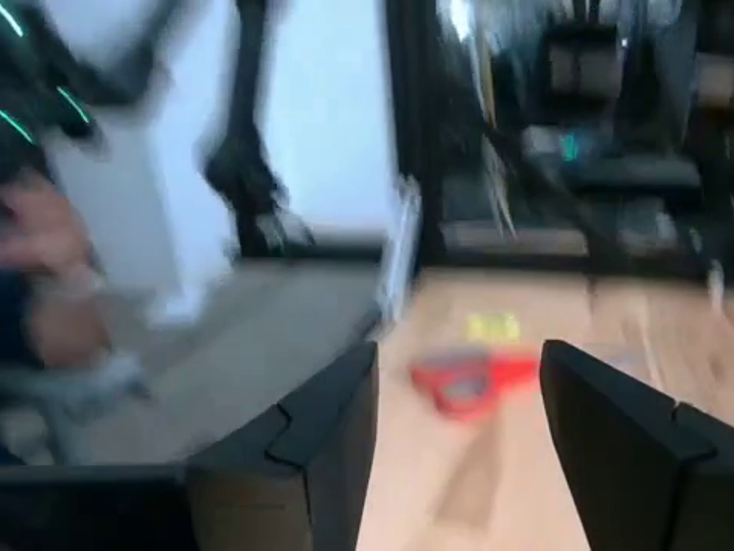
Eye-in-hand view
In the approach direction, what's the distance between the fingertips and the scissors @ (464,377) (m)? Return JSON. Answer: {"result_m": 0.220}
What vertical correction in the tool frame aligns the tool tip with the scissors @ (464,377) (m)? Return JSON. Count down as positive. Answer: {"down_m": 0.142}
